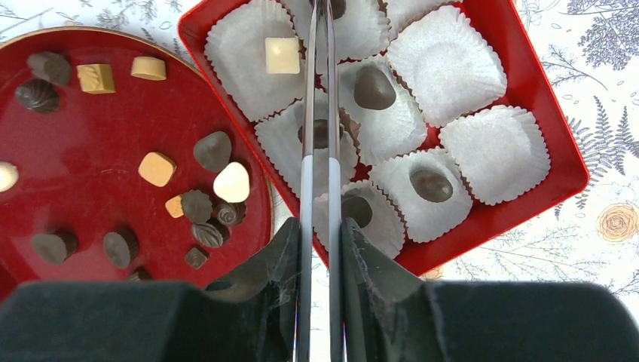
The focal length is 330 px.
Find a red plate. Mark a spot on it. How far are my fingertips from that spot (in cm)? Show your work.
Where the fingertips would meet: pixel (320, 224), depth ≈ 14.9 cm
Red plate: pixel (76, 148), depth ≈ 29.6 cm
Ahead = object depth - fingertip depth = 29.6 - 14.9 = 14.7 cm
Right of the fingertips ≈ -22.5 cm
Down from the fingertips ≈ -5.1 cm
Distance = √(ahead² + right² + down²) = √(14.7² + (-22.5)² + (-5.1)²) = 27.4 cm
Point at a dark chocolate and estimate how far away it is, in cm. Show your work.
Location: (374, 92)
Edge pixels: (360, 70), (382, 109)
Apparent span = √((382 - 360)² + (109 - 70)²) = 45 px
Physical span ≈ 3.6 cm
Depth = focal length × physical span / apparent span = 330 × 3.6 / 45 = 26.4 cm
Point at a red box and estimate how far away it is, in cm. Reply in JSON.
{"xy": [496, 22], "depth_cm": 23.6}
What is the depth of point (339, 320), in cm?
11.5
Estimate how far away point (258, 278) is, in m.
0.079
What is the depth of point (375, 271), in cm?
8.4
